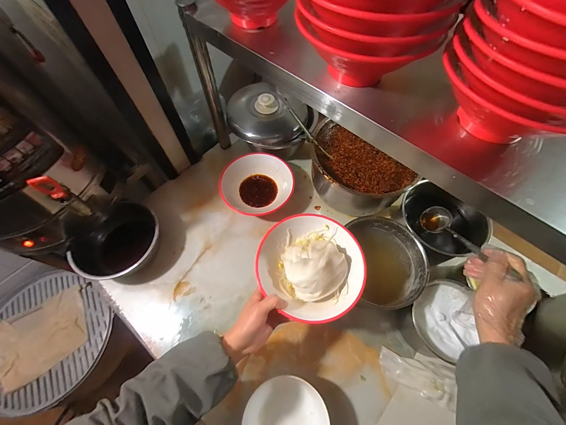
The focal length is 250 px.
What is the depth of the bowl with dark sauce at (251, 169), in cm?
71.8
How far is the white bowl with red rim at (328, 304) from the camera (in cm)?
46.7
